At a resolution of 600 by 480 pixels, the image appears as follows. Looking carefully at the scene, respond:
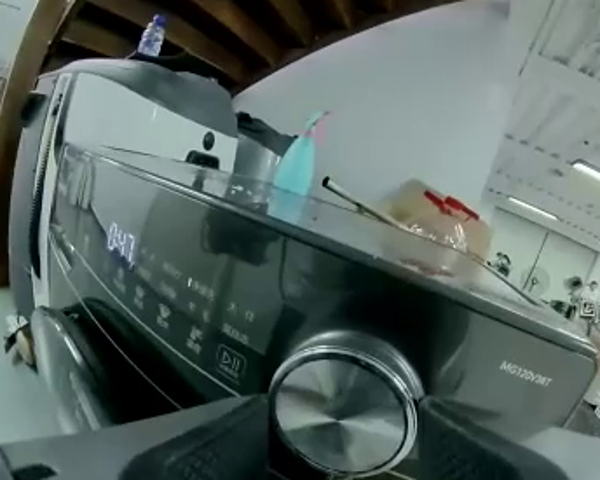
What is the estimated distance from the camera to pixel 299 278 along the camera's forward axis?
0.12 m

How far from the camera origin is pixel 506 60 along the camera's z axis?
1.27 metres

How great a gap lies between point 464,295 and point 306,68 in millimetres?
1956

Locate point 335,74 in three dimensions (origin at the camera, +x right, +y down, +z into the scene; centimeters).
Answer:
(20.0, -107.5, 158.8)

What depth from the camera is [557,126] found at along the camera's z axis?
2077mm

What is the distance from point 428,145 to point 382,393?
170.6 centimetres

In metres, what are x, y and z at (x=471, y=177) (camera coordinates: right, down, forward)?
(1.133, -0.454, 1.547)

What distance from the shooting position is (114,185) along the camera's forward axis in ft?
0.61

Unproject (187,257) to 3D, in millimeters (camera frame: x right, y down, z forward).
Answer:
(-62, 9, 144)

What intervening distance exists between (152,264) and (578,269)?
7.89 meters

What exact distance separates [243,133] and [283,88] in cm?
79.4

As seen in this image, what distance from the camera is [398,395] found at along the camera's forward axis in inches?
3.64

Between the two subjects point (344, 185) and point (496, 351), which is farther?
point (344, 185)

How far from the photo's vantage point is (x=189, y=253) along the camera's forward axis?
143 mm

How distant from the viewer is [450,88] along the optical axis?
1371 millimetres

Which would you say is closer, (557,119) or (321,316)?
(321,316)

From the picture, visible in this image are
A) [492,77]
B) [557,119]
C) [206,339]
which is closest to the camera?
[206,339]

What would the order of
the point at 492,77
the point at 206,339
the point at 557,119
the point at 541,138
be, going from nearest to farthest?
the point at 206,339 → the point at 492,77 → the point at 557,119 → the point at 541,138

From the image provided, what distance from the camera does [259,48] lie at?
155.0 cm

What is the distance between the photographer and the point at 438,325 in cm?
9.3

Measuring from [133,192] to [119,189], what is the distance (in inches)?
0.85

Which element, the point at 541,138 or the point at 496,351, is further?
the point at 541,138

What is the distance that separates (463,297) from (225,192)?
0.13 m
